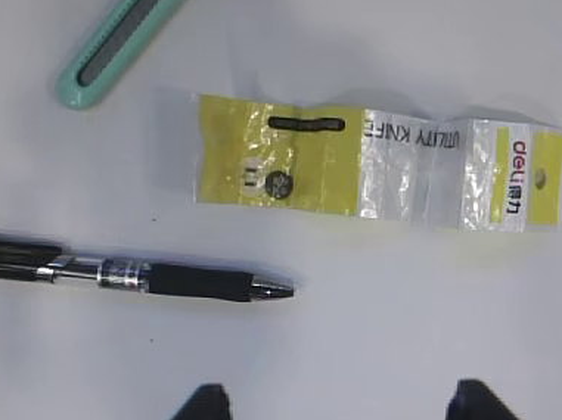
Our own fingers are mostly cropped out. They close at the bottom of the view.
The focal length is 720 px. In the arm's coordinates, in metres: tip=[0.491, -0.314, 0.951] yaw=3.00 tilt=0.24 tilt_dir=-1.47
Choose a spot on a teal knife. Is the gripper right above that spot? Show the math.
Teal knife: at (129, 28)
Spot straight below the gripper: (350, 240)
Gap right in the picture ~ -0.080 m
Gap up in the picture ~ 0.078 m
Picture right, in the arm's axes = (cos(yaw), sin(yaw)) = (cos(3.00), sin(3.00)) = (-0.990, 0.141)
Picture up, in the arm's axes = (-sin(yaw), cos(yaw)) = (-0.141, -0.990)
Move = gap right * picture right + gap up * picture up = -0.080 * (-0.990, 0.141) + 0.078 * (-0.141, -0.990) = (0.068, -0.088) m
New position = tip + move = (0.491, -0.314) + (0.068, -0.088) = (0.559, -0.402) m
Distance to move = sqrt(0.068**2 + (-0.088)**2) = 0.111 m
Lined up (within 0.02 m)? 0.111 >= 0.02, so no
